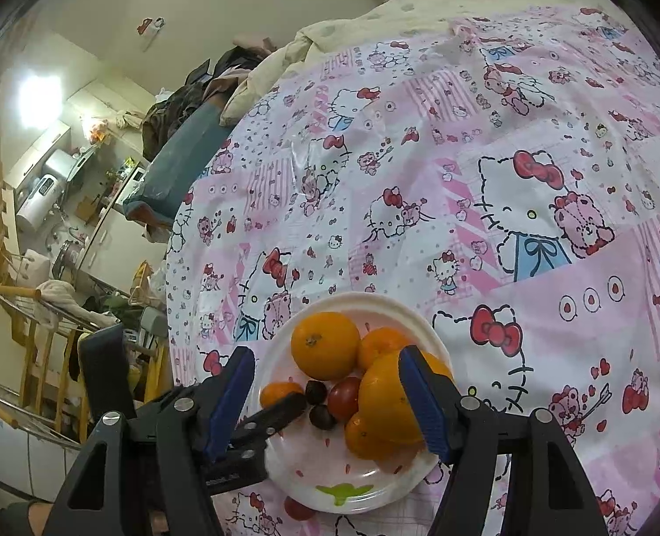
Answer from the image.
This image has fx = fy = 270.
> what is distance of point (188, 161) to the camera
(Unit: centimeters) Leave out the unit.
51.5
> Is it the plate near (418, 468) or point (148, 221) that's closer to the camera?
plate near (418, 468)
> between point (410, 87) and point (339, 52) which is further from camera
point (339, 52)
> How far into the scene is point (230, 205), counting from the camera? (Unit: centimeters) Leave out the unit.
45.7
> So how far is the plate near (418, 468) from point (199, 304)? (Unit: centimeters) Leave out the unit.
37.1
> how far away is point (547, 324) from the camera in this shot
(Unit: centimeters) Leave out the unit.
14.0
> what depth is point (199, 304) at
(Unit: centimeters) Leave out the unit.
38.7
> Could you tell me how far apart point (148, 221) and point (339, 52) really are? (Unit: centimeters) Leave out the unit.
57.0
